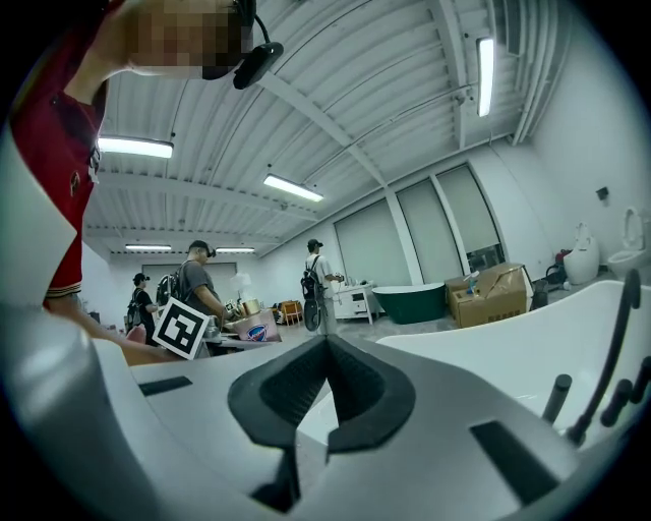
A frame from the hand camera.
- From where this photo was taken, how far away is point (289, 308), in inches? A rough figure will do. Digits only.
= 171
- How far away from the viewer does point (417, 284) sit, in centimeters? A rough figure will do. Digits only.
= 285
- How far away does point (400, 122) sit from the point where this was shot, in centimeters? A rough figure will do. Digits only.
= 174
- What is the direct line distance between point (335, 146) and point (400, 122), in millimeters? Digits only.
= 1074
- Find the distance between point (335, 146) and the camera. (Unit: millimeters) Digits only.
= 2093
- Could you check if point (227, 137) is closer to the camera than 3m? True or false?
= True.
